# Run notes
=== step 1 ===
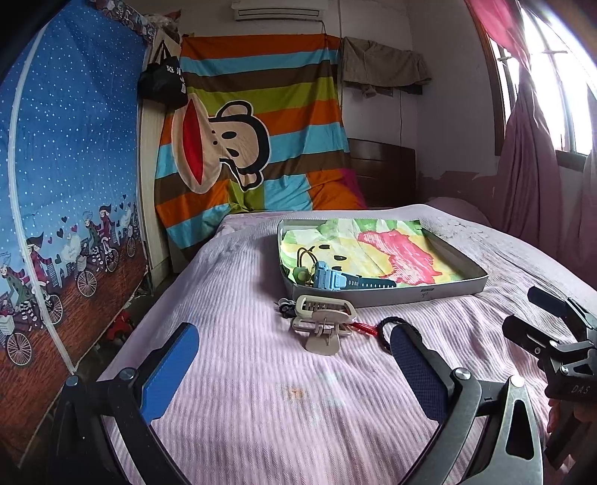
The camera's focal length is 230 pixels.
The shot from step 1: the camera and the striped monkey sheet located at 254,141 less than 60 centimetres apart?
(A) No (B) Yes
(A)

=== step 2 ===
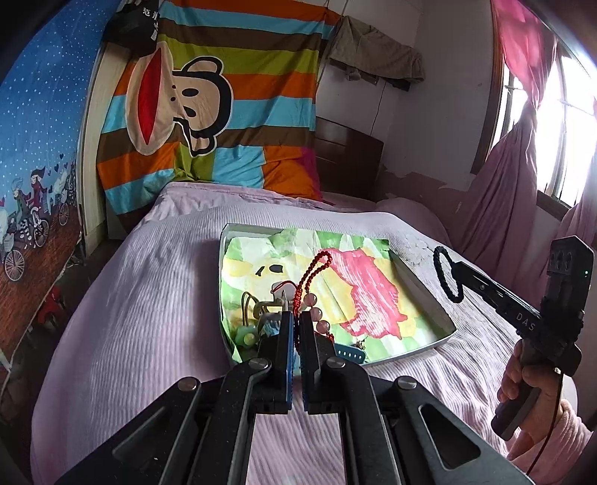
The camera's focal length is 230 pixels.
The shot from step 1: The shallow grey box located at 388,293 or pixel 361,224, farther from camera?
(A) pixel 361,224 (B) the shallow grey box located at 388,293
(A)

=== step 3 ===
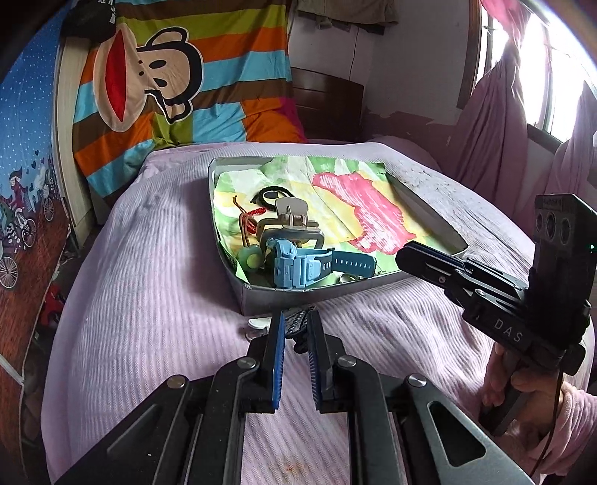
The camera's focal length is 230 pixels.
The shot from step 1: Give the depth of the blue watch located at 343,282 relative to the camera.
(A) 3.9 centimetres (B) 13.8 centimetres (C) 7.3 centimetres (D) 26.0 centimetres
(D)

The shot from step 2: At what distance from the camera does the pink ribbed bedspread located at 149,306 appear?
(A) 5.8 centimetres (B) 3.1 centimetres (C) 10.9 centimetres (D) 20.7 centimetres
(D)

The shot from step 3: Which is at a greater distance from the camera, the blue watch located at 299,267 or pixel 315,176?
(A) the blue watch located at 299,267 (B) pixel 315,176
(B)

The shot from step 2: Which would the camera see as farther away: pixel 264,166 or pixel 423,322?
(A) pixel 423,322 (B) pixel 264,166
(B)

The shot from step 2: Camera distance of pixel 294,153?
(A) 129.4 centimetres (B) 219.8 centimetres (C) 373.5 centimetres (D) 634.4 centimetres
(A)

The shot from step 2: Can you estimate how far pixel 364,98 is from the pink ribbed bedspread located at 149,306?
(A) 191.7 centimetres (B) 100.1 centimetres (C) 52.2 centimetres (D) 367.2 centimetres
(A)

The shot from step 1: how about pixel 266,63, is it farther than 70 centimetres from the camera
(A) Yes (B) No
(A)

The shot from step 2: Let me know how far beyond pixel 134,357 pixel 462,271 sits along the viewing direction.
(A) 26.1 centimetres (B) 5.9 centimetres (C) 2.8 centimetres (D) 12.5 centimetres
(C)

